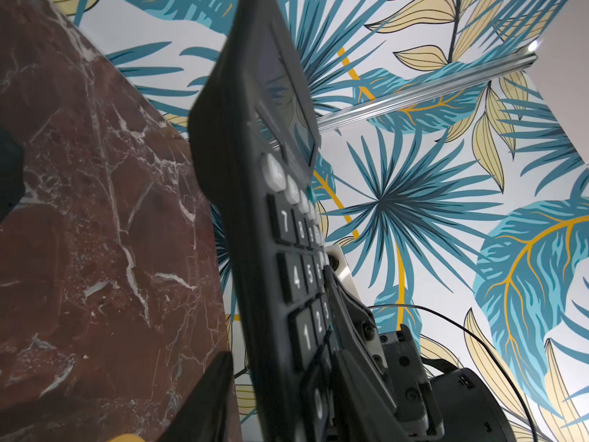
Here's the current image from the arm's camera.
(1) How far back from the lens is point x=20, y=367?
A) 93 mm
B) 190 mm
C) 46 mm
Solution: B
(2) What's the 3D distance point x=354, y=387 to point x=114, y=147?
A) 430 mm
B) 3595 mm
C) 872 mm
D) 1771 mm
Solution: A
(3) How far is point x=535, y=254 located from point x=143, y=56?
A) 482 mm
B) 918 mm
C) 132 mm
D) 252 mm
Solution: B
